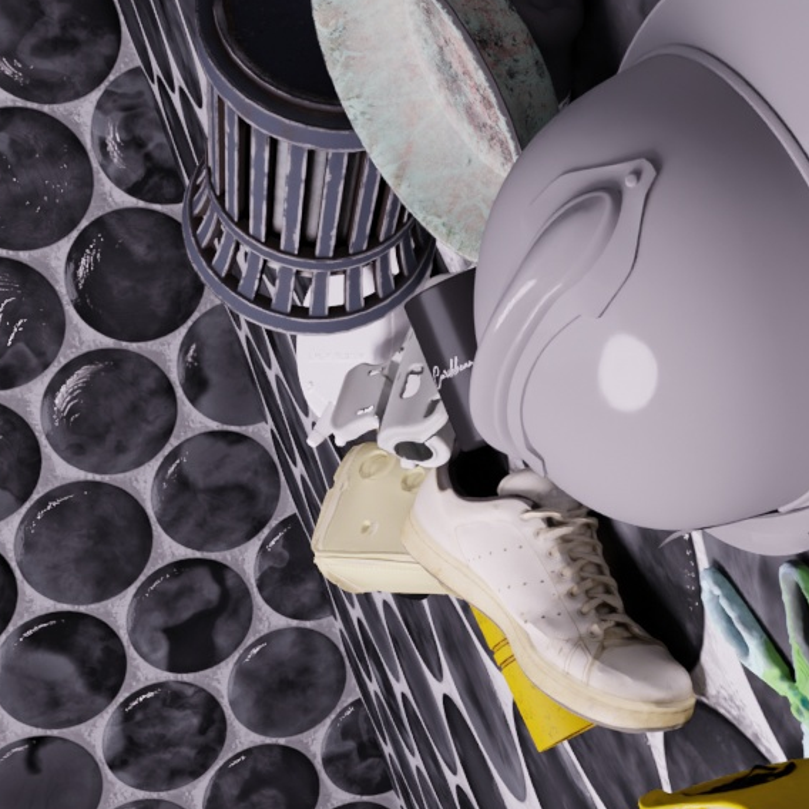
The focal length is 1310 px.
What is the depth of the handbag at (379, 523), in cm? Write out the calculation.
Edge pixels: (336, 470), (502, 470)
Real span across the line of sight ≈ 12.2 cm
Apparent span = 502 − 336 = 166 px
Depth = focal length × real span ÷ apparent span = 1310 × 12.2 ÷ 166 = 96.3 cm
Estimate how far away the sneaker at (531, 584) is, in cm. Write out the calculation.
Edge pixels: (436, 469), (679, 727)
Real span across the line of sight ≈ 21.1 cm
Apparent span = √((679 − 436)² + (727 − 469)²) = 354 px
Depth = focal length × real span ÷ apparent span = 1310 × 21.1 ÷ 354 = 78.1 cm
